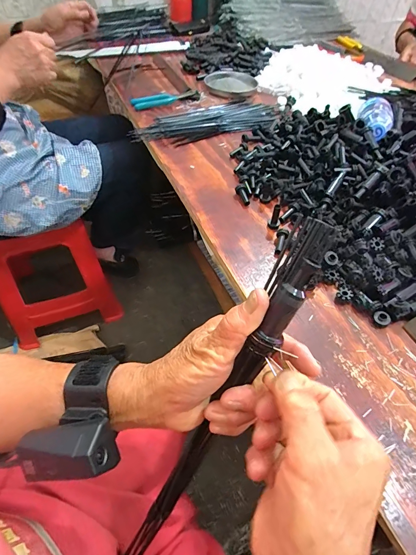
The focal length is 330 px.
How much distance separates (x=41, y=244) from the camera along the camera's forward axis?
2.962ft

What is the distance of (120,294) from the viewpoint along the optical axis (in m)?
1.253

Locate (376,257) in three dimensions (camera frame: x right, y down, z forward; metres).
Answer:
(0.216, -0.026, 0.420)

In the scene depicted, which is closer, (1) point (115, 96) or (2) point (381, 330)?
(2) point (381, 330)

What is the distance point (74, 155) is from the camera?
807 millimetres

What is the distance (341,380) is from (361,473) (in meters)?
0.181

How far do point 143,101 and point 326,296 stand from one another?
60.0cm

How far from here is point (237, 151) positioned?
0.616m

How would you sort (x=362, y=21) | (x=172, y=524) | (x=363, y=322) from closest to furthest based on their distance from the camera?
(x=363, y=322)
(x=172, y=524)
(x=362, y=21)

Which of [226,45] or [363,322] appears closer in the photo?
[363,322]

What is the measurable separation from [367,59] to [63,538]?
49.64 inches

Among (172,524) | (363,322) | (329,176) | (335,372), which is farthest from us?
(329,176)

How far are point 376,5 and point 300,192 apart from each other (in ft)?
4.769

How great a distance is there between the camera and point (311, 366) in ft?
0.790

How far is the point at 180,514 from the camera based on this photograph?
1.536 ft

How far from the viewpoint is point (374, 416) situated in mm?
320

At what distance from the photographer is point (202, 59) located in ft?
3.021

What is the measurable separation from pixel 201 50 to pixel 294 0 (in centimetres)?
48.3

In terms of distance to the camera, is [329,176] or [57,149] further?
[57,149]

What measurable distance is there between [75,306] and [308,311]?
2.964 feet

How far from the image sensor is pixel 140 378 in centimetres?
25.1

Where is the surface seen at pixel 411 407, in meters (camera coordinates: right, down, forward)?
(0.203, 0.129, 0.327)

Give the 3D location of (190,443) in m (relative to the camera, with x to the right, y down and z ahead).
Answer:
(-0.016, 0.146, 0.289)
